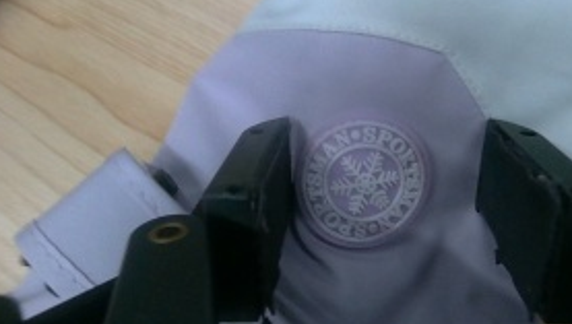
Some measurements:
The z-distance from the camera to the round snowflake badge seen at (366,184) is 0.092 metres.
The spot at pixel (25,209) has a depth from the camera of 0.148 metres.
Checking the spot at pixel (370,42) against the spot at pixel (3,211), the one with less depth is the spot at pixel (370,42).
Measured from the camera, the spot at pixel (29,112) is 0.157 metres away.
